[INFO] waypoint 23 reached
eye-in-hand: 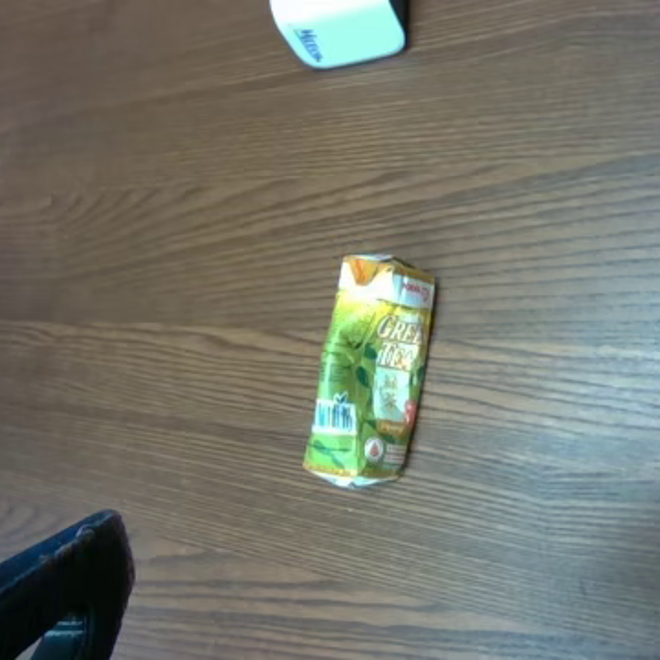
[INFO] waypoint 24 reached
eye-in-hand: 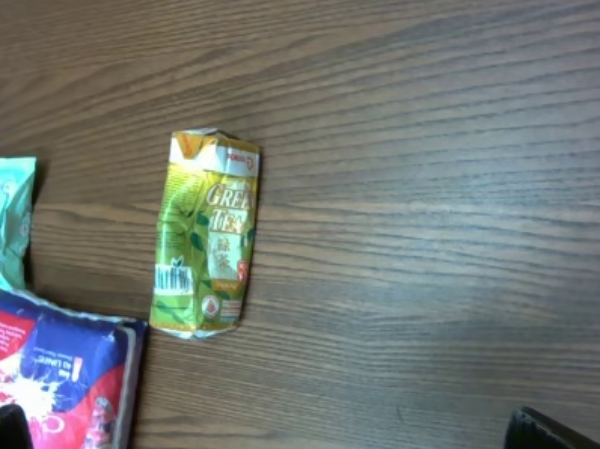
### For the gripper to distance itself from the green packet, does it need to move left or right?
right

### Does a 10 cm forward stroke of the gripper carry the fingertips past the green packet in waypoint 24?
No

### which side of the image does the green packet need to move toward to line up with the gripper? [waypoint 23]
right

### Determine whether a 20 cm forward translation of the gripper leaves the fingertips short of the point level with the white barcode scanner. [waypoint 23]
Yes

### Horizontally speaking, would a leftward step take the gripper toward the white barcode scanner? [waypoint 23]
Yes

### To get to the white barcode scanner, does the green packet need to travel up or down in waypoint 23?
up

